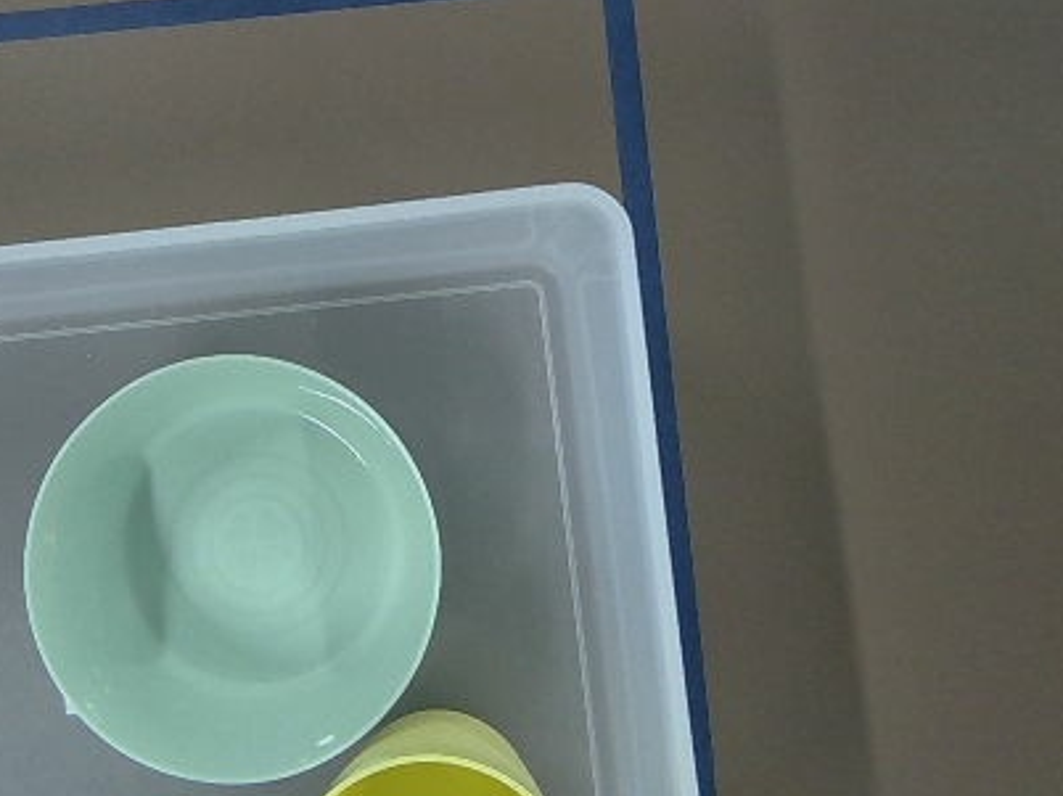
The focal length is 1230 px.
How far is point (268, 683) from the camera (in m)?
0.386
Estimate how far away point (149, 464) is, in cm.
38.9
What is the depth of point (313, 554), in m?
0.387
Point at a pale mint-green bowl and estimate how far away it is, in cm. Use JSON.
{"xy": [231, 554], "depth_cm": 38.8}
